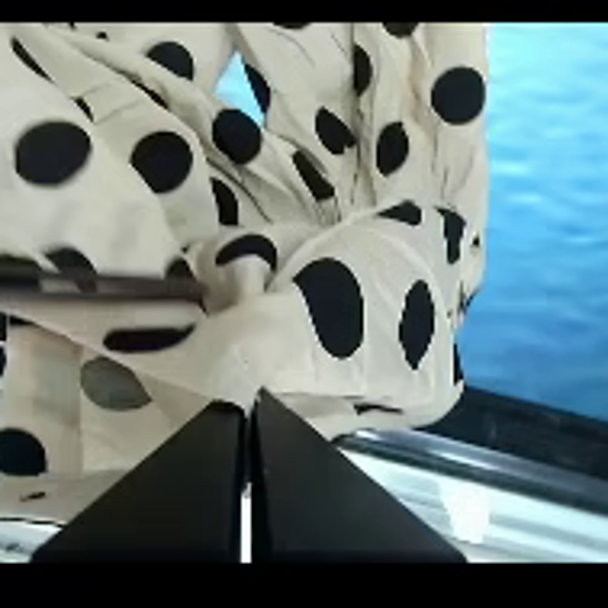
depth of the point at 249,101
In m, please.
Answer:
In this image, the depth of the point at 249,101 is roughly 0.378 m.
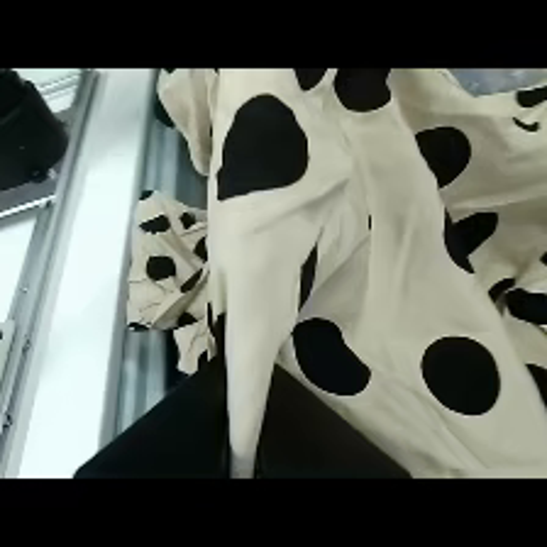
depth of the point at 137,308
In m, please.
Answer:
In this image, the depth of the point at 137,308 is roughly 0.416 m.
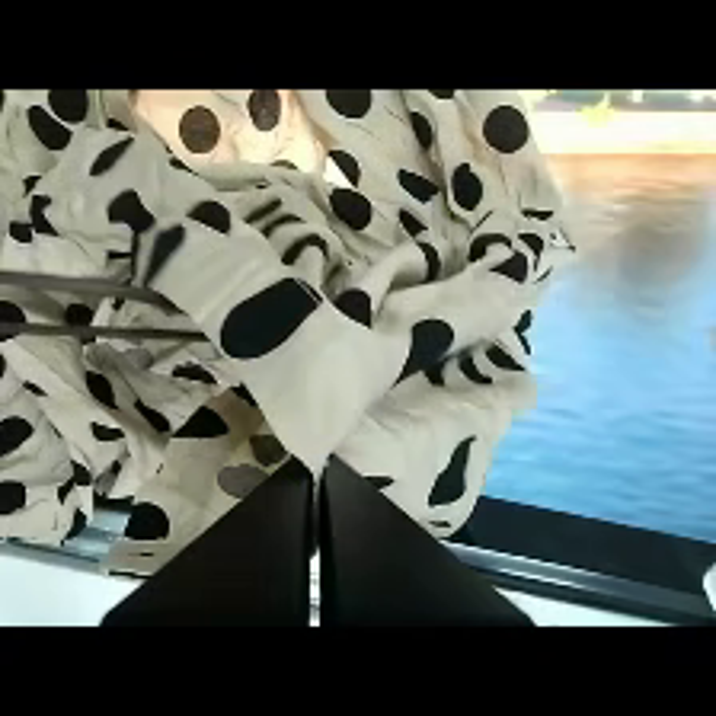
depth of the point at 538,461
In m, please.
Answer:
In this image, the depth of the point at 538,461 is roughly 0.481 m.
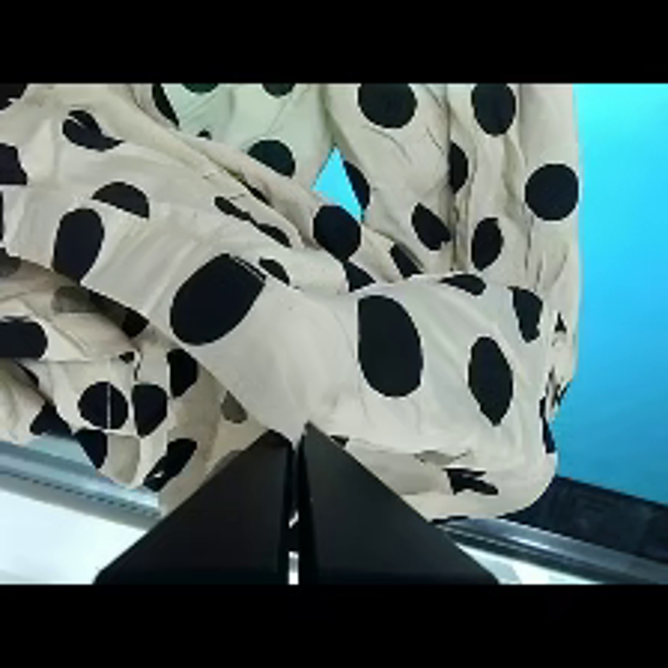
depth of the point at 28,469
In m, please.
Answer:
In this image, the depth of the point at 28,469 is roughly 0.451 m.
